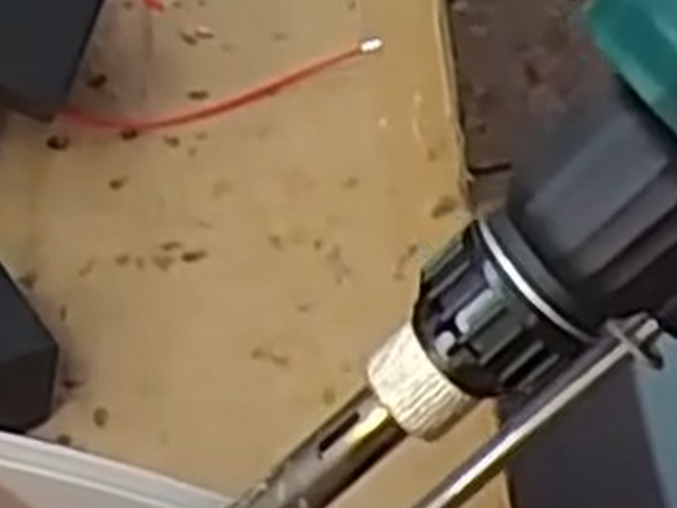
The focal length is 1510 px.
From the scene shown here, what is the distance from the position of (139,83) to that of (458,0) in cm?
113.3

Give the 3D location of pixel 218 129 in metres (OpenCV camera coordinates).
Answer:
(-0.021, -0.022, 0.269)

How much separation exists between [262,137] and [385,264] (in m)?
0.036

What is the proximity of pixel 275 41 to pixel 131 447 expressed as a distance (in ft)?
0.279

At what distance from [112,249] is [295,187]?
0.108 ft

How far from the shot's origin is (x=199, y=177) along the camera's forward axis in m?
0.264

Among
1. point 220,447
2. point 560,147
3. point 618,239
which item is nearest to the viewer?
point 618,239

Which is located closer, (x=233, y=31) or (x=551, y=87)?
(x=233, y=31)

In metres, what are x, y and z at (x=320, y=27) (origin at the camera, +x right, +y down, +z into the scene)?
(-0.003, -0.042, 0.280)

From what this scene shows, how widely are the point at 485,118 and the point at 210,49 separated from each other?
3.300ft

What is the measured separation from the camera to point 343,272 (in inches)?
9.72

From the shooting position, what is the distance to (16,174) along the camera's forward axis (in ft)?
0.887

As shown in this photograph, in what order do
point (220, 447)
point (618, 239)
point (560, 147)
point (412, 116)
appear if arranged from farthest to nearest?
point (560, 147), point (412, 116), point (220, 447), point (618, 239)

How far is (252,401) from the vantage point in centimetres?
23.7

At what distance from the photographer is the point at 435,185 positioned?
0.255 metres

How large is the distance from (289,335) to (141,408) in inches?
1.02

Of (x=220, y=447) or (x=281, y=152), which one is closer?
(x=220, y=447)

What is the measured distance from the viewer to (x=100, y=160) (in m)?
0.270

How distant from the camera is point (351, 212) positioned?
0.255 metres

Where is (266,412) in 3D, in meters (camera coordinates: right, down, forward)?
(-0.011, 0.025, 0.236)

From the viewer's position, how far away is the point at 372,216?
254mm

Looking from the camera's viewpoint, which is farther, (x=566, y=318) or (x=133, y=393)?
(x=133, y=393)

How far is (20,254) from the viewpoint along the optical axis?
0.850ft
